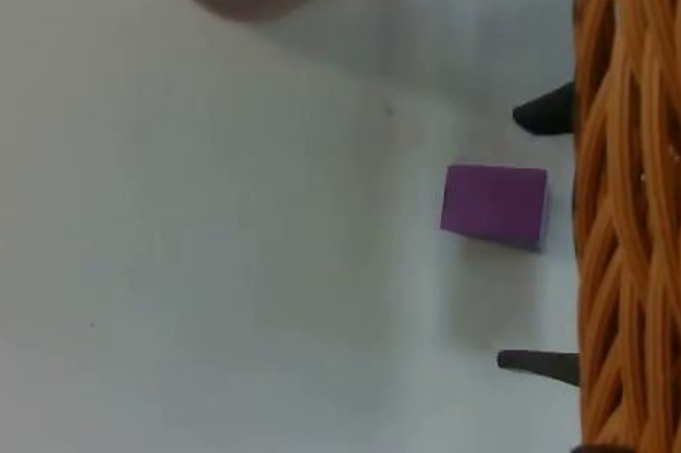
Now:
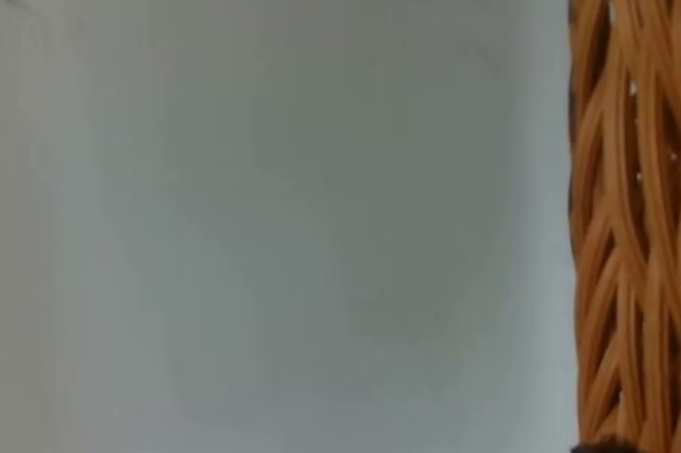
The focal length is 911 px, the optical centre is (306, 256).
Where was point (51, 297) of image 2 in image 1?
[363, 302]
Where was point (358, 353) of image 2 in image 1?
[530, 400]
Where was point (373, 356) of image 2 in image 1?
[539, 406]
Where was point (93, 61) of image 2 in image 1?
[412, 170]
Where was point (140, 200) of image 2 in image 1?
[422, 258]
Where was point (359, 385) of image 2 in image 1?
[528, 423]
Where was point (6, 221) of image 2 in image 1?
[350, 249]
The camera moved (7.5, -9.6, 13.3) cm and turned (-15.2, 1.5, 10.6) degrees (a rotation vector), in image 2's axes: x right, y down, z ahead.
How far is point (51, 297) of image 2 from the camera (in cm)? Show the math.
Same point in image 1: (363, 302)
Lens distortion: small
Without the rotation = (363, 302) rotated by (15.2, -1.5, -10.6) degrees = (325, 49)
Parallax in x = 325 - 51 = 274 px
Pixels from centre = 325 - 306 = 19 px
Depth = (focal length * move right - pixels from centre * move ahead) / parallax = (911 * 7.5 - 19 * 13.3) / 274 = (6832.5 - 252.7) / 274 = 6579.8 / 274 = 24.0 cm
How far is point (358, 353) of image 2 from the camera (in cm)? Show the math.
Same point in image 1: (530, 400)
Lens distortion: small
Without the rotation = (530, 400) rotated by (15.2, -1.5, -10.6) degrees = (505, 117)
Parallax in y = 117 - 353 = -236 px
Pixels from centre = 117 - 256 = -139 px
Depth = (focal length * move down - pixels from centre * move ahead) / parallax = (911 * (-9.6) - (-139) * 13.3) / (-236) = (-8745.6 - (-1848.7)) / (-236) = -6896.9 / (-236) = 29.2 cm
